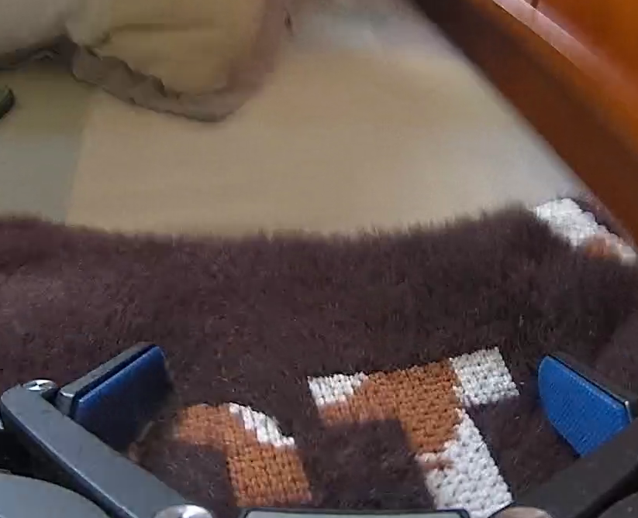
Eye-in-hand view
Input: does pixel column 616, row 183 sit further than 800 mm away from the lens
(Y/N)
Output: N.
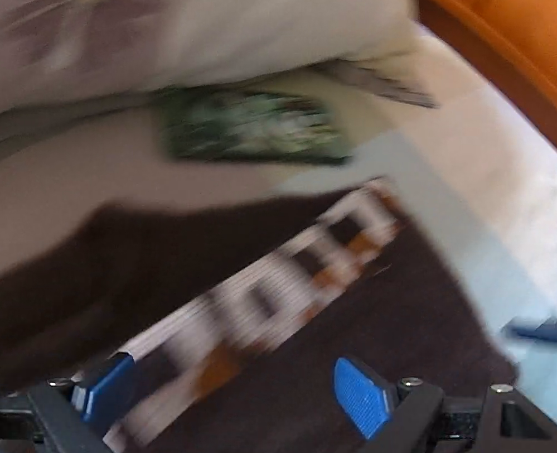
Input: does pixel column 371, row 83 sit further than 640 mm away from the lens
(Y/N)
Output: N.
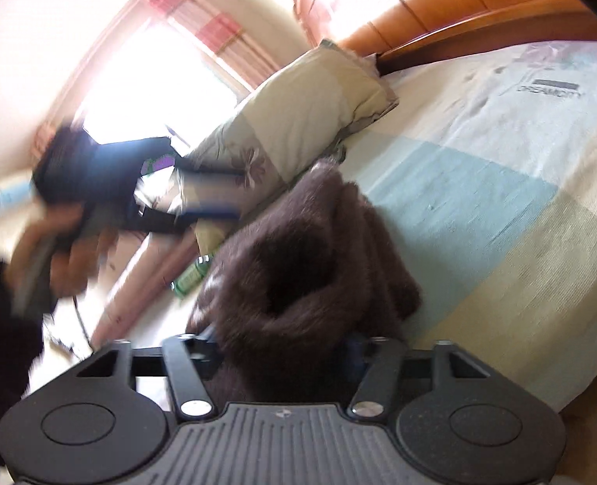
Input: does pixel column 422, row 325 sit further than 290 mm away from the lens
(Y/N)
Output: N.
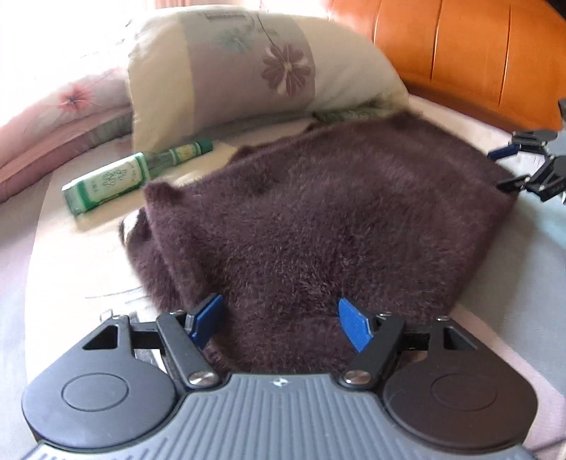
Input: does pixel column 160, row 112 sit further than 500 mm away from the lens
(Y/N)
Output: N.
